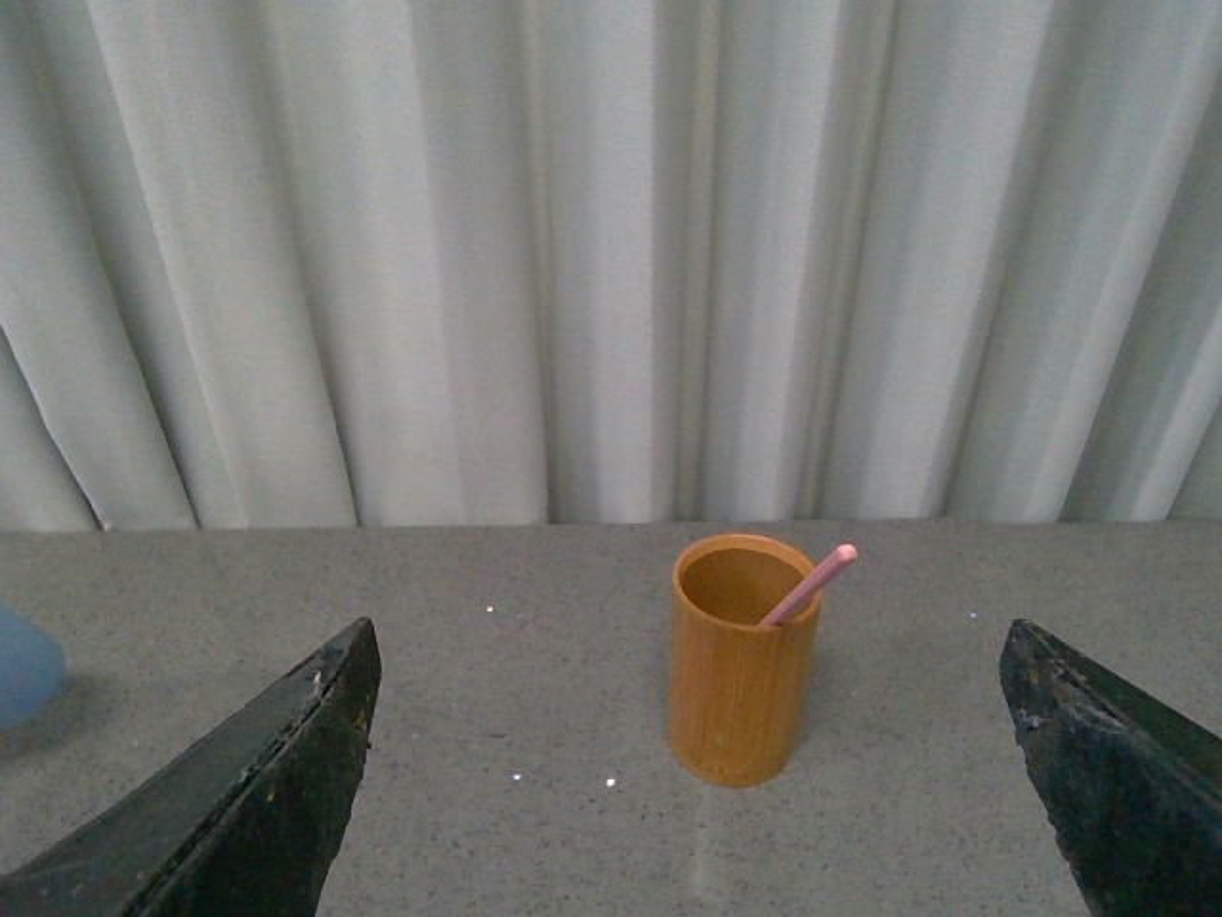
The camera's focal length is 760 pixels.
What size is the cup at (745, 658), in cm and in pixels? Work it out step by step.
True size ≈ 14.7 cm
Edge pixels: (741, 786), (749, 536)
Apparent size = √((749 − 741)² + (786 − 536)²) = 250 px
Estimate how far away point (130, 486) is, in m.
0.639
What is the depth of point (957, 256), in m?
0.569
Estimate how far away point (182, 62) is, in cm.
47.2
